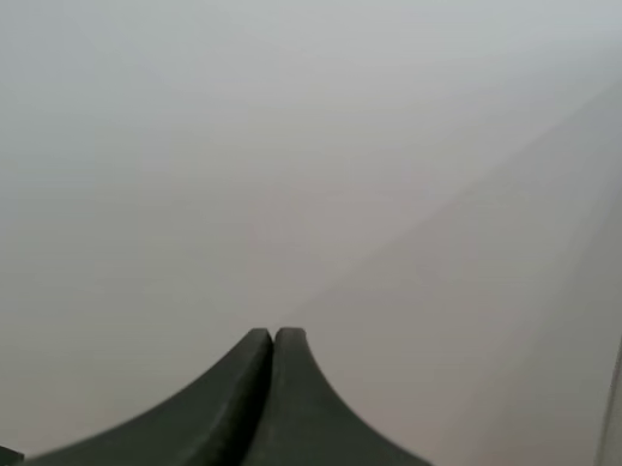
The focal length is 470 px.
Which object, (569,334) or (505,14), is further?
(569,334)

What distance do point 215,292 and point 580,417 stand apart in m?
0.520

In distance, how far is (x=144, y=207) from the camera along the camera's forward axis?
0.518 metres

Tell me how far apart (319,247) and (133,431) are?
473 mm

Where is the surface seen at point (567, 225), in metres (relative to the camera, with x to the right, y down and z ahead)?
(0.298, -0.008, 0.527)

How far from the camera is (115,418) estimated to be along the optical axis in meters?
0.622

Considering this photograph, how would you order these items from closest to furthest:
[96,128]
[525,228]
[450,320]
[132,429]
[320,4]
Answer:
[132,429], [320,4], [96,128], [525,228], [450,320]

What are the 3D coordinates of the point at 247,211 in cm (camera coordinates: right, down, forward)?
(-7.0, -2.4, 52.0)

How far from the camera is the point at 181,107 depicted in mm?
481

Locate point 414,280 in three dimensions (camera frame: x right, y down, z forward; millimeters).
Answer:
(122, 57, 550)

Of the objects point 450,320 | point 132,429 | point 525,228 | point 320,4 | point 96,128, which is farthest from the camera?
point 450,320

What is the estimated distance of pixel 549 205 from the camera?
518mm

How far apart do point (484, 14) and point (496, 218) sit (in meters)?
0.218

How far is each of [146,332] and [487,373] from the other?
0.433 meters

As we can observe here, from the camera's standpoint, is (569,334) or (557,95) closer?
(557,95)

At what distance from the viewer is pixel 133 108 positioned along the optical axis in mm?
482

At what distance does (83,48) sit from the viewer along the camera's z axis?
18.21 inches

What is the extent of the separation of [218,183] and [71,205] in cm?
16.5

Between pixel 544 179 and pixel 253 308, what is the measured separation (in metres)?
0.367

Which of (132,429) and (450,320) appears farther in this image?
(450,320)

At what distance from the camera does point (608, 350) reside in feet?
1.922

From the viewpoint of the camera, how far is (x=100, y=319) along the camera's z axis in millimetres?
568

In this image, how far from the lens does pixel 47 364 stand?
0.592 metres
